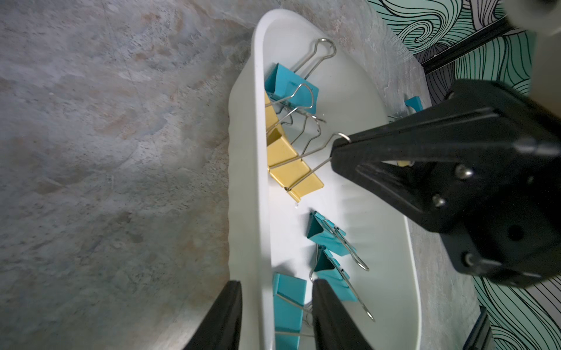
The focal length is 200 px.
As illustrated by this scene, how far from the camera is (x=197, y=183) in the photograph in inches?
5.41

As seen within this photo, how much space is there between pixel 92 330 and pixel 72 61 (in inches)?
5.24

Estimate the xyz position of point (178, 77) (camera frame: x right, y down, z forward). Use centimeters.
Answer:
(-7.2, -6.9, 14.3)

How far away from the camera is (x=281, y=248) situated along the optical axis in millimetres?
170

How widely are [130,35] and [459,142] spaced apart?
0.20 meters

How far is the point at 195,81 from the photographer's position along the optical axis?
151mm

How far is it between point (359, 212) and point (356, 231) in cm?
1.9

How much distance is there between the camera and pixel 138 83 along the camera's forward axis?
0.13 meters

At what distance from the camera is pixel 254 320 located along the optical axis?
0.292 feet

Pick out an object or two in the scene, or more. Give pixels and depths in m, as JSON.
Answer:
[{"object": "teal clip", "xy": [290, 302], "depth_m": 0.139}, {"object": "yellow binder clip", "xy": [299, 178], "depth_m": 0.175}]

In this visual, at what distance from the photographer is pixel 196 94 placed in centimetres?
14.9

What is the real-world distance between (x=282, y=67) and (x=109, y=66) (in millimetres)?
132

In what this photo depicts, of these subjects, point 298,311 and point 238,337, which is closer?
point 238,337

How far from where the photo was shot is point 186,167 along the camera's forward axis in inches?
5.32

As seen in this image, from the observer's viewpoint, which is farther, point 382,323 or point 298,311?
point 382,323

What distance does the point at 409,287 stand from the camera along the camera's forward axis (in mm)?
169

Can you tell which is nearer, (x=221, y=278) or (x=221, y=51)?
(x=221, y=278)

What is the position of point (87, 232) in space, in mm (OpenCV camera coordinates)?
(-97, 26, 100)
